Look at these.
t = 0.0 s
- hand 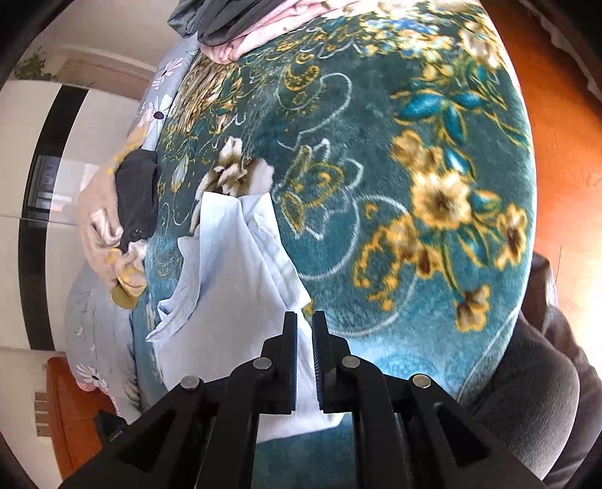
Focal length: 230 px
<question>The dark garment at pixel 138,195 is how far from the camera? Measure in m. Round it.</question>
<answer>0.41</answer>
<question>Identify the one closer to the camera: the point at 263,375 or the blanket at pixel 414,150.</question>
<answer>point at 263,375</answer>
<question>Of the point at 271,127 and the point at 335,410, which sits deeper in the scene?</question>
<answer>point at 271,127</answer>
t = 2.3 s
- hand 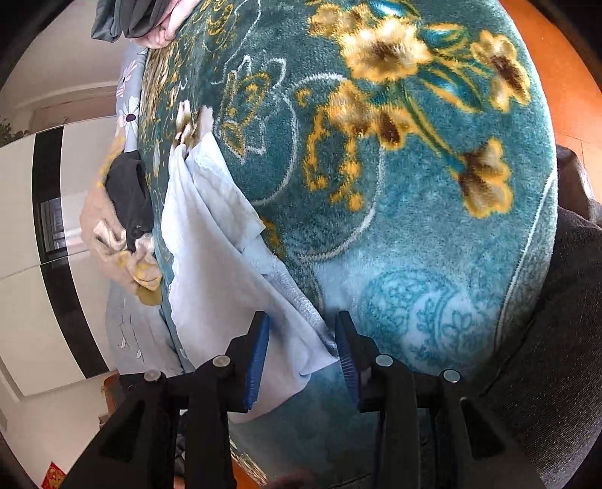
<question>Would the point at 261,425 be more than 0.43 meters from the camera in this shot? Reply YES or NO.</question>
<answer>NO.</answer>
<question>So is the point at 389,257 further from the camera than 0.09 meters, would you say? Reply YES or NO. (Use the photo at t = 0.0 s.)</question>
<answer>YES.</answer>
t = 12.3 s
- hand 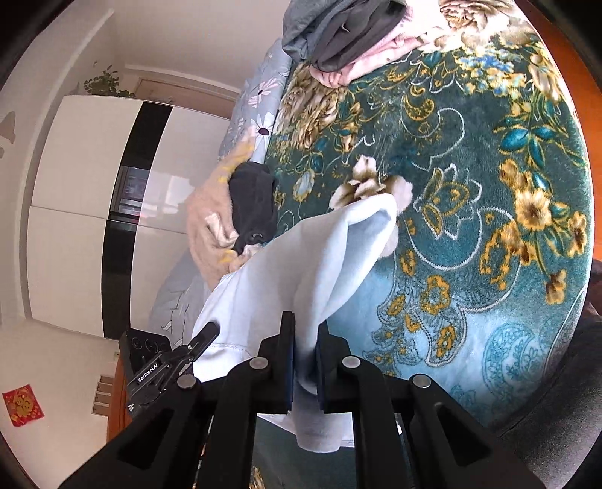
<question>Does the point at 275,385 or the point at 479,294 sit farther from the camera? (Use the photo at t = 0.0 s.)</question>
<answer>point at 479,294</answer>
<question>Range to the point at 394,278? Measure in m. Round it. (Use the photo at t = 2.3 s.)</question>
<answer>0.10</answer>
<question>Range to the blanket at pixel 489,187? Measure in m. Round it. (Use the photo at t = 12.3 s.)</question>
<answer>0.16</answer>
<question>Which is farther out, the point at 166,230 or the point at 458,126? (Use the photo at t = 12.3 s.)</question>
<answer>point at 166,230</answer>
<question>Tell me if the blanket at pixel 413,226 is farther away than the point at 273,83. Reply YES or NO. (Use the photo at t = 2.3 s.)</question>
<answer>NO.</answer>
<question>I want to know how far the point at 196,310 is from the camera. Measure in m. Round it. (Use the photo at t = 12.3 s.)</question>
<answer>0.93</answer>
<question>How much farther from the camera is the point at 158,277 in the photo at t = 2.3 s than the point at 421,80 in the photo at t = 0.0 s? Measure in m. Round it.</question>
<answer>0.34</answer>
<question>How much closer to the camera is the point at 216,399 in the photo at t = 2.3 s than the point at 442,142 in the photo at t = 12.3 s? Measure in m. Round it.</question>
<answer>0.14</answer>
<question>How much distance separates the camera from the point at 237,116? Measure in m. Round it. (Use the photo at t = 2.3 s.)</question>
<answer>0.13</answer>
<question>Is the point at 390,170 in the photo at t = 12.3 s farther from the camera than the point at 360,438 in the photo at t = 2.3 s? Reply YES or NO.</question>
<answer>YES.</answer>
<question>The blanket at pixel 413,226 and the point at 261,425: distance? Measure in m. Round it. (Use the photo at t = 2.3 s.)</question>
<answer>0.34</answer>
